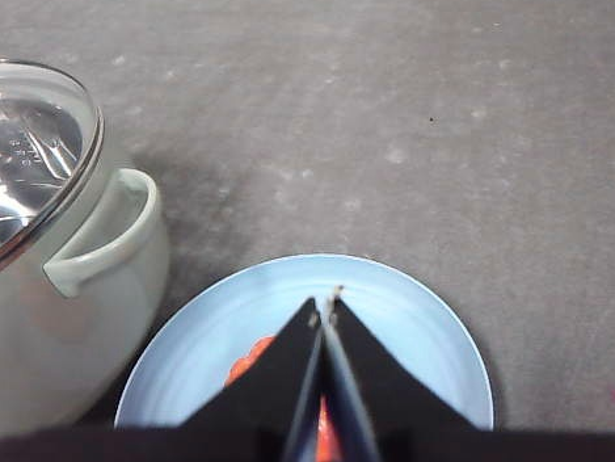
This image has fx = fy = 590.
**Question:** Is pixel (x=514, y=70) farther from the camera than the plate @ (x=433, y=331), or is it the other way around?
**Answer:** Pixel (x=514, y=70).

**Question:** Determine whether pixel (x=285, y=231) is located at a distance greater than 9 inches from the camera. Answer yes or no.
**Answer:** Yes.

**Question:** Check which of pixel (x=521, y=13) and the steamer @ (x=24, y=307) is farther from the camera.
**Answer:** Pixel (x=521, y=13).

**Question:** What is the distance between pixel (x=602, y=72) and the steamer @ (x=24, y=307), measured point to point?
**Answer:** Roughly 19.2 inches.

**Question:** Which of pixel (x=577, y=215) or pixel (x=602, y=72) is the shorter distance from the camera?
**Answer:** Pixel (x=577, y=215).

**Question:** Which is the closer of the two, pixel (x=203, y=250) or pixel (x=121, y=398)?
**Answer:** Pixel (x=121, y=398).

